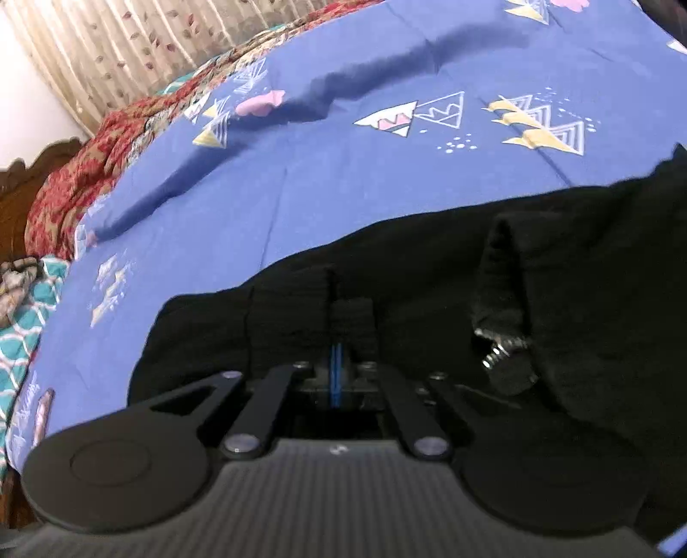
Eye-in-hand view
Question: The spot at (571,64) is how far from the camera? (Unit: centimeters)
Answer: 26.0 centimeters

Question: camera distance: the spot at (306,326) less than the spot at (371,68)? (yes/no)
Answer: yes

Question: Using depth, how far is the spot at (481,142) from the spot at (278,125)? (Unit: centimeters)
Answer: 33.1 centimeters

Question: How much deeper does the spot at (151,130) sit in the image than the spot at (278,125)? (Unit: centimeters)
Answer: 18.5 centimeters

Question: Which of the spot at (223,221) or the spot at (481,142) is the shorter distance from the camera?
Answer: the spot at (481,142)

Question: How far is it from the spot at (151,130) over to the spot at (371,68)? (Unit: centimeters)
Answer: 58.3 centimeters

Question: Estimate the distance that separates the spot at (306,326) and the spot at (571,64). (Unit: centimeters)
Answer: 45.1 centimeters

